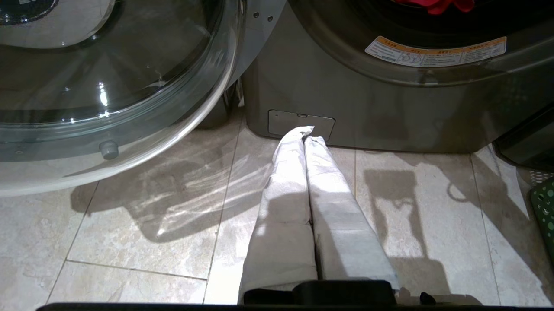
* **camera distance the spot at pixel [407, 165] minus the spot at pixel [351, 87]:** 8.4 inches
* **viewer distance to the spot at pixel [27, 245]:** 26.0 inches
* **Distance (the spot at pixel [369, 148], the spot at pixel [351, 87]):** 10.2 inches
